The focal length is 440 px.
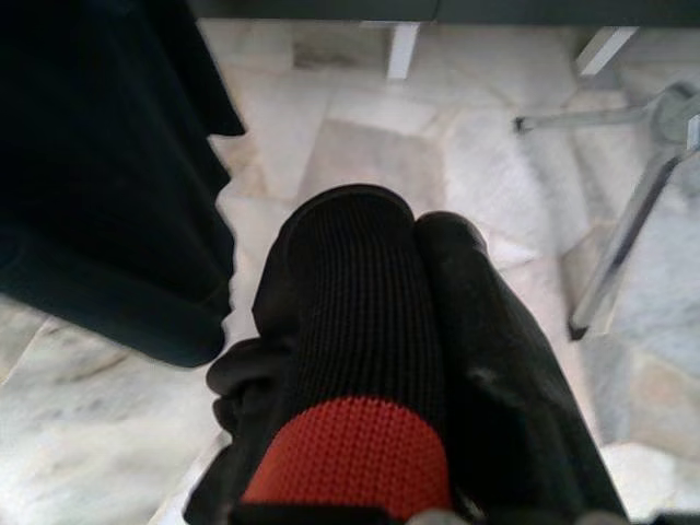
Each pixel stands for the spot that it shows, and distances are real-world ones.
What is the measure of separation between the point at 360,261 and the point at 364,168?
2.549ft

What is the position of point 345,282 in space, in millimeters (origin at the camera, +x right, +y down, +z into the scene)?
(-1, 4, 65)

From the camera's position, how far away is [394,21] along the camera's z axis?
724 millimetres

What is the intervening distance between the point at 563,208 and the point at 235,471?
33.11 inches

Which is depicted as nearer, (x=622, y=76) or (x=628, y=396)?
(x=628, y=396)

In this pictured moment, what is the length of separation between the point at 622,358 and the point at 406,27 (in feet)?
2.219

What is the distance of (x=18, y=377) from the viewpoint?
0.685 metres

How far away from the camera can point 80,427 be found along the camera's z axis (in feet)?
2.188

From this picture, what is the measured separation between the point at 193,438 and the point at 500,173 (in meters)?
0.696

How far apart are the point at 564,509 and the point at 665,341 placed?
86.3 cm

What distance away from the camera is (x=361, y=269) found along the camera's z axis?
6.5cm

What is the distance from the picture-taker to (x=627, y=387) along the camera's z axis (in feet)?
2.380

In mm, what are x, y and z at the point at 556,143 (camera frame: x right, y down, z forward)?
(401, -215, 856)

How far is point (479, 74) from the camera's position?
34.89 inches

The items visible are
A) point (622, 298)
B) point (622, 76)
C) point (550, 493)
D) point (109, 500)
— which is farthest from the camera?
point (622, 76)

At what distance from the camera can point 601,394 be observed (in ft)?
2.362

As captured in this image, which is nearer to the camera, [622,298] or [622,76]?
[622,298]

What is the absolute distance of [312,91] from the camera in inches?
33.86

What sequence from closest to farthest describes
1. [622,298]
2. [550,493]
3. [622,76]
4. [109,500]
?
[550,493]
[109,500]
[622,298]
[622,76]

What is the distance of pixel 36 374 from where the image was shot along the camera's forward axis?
68.7cm

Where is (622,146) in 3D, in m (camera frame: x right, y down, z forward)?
(0.534, -0.212, 0.859)

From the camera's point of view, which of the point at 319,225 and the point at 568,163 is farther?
the point at 568,163

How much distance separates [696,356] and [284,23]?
970 mm
